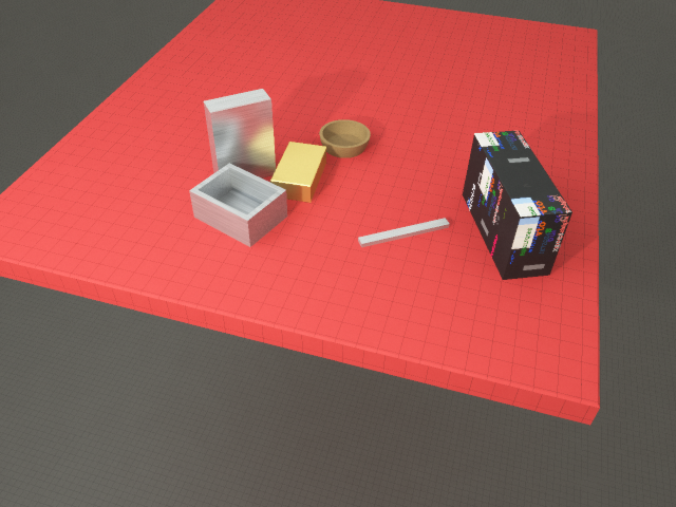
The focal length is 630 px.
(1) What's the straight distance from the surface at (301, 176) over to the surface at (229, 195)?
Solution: 0.082 m
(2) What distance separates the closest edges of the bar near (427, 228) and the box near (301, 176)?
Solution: 0.080 m
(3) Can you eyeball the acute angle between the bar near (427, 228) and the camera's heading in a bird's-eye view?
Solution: 70 deg
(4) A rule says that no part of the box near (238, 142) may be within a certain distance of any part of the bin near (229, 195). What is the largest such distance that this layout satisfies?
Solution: 0.005 m
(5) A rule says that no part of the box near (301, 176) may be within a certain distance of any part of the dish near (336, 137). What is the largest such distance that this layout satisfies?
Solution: 0.011 m
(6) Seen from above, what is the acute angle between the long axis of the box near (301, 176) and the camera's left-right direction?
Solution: 78 deg
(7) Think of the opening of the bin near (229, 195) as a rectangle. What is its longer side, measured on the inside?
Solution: 0.068 m
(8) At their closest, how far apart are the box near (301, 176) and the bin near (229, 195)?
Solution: 0.015 m
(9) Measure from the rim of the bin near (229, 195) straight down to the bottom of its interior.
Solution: 0.030 m
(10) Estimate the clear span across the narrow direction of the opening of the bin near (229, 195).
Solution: 0.049 m
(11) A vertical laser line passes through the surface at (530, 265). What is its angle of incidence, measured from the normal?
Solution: 90 deg
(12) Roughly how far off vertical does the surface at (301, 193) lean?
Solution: 0 deg
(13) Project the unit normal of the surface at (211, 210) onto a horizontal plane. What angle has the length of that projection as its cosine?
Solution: 0 deg
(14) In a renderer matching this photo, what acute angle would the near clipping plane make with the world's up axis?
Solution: 44 deg
